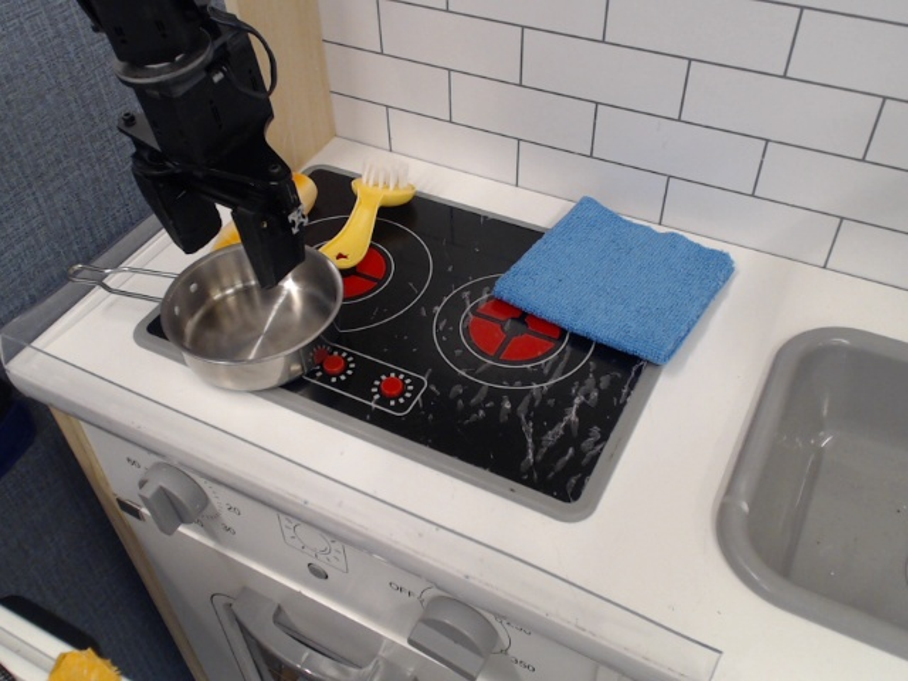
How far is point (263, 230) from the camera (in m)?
0.37
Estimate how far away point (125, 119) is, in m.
0.40
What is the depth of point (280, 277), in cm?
40.7
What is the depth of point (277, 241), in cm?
39.7
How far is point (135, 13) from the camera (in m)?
0.32
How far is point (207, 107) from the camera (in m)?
0.36
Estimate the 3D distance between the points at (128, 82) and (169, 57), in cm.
1.9
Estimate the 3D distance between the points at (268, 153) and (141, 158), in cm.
7.6
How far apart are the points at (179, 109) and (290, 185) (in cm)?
5.5
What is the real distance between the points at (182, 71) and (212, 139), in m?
0.04
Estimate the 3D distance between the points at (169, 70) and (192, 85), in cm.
1.5
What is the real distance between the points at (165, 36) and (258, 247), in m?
0.09
